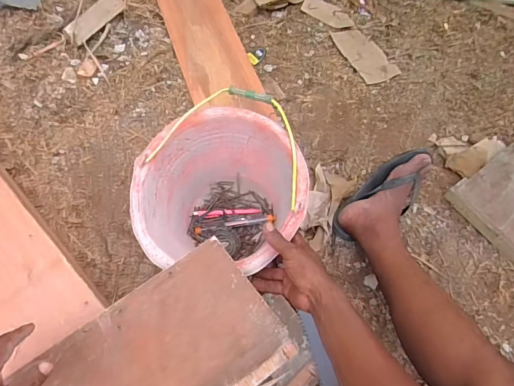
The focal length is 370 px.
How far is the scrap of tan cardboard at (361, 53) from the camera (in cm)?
111.3
